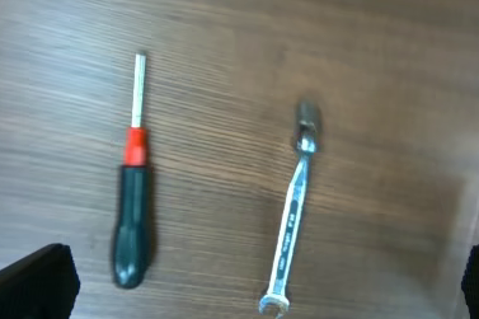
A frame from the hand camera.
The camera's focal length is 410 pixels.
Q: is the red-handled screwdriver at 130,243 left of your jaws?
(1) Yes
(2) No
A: (1) Yes
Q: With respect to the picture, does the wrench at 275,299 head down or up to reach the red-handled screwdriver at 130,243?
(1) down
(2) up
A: (2) up
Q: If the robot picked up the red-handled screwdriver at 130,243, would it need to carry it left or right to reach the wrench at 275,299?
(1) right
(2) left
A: (1) right
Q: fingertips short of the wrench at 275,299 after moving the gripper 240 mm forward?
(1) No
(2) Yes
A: (1) No
